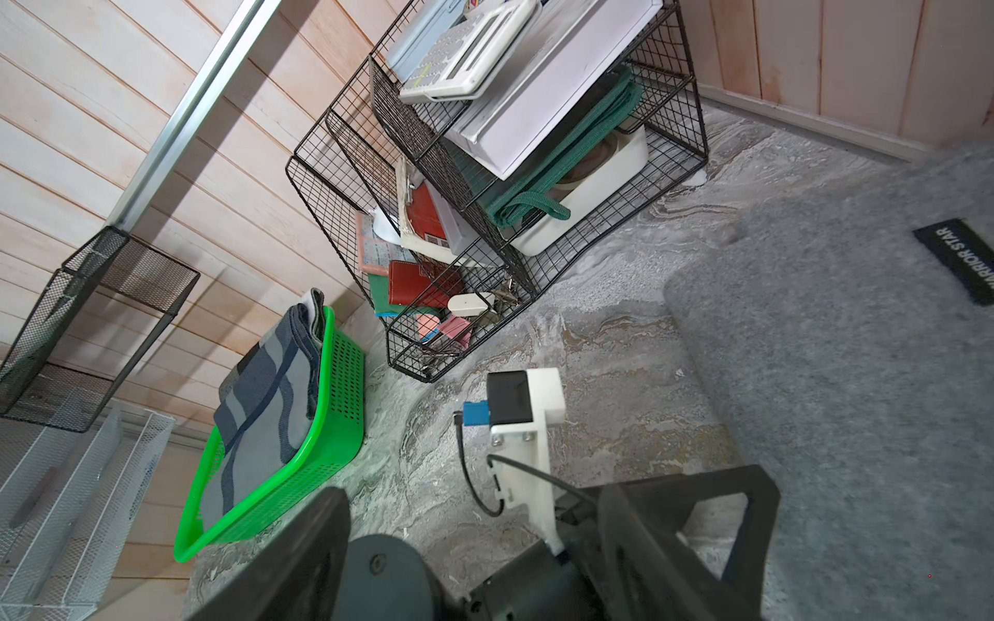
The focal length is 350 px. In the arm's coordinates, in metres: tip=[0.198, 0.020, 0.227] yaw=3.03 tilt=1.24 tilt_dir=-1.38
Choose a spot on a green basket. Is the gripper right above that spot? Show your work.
Green basket: at (334, 409)
Going straight down, the gripper lands at: (700, 562)
Gap right in the picture ≈ -0.386 m
Gap up in the picture ≈ 0.172 m
Picture right, in the arm's axes = (cos(yaw), sin(yaw)) = (cos(3.03), sin(3.03)) = (-0.994, 0.111)
Picture up, in the arm's axes = (-sin(yaw), cos(yaw)) = (-0.111, -0.994)
Move = gap right · picture right + gap up · picture up = -0.386 · (-0.994, 0.111) + 0.172 · (-0.111, -0.994) = (0.365, -0.214) m
Goal = tip + move = (0.198, 0.020) + (0.365, -0.214) = (0.563, -0.194) m
Distance to move = √(0.365² + (-0.214)²) = 0.423 m
Lined up (within 0.02 m)? 0.423 ≥ 0.02, so no
